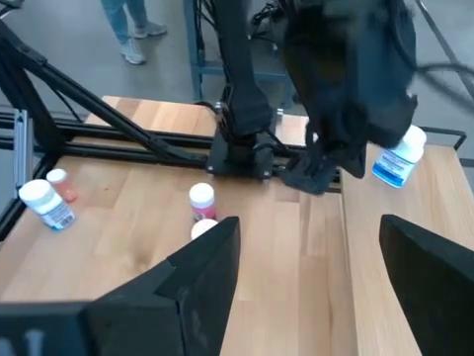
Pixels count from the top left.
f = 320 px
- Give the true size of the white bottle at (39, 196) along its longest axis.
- ~8.9 cm.
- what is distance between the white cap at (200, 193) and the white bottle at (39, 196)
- ~23.4 cm.
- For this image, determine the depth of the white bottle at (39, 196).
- ~46.4 cm.
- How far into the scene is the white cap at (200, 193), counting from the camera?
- ~50.0 cm.
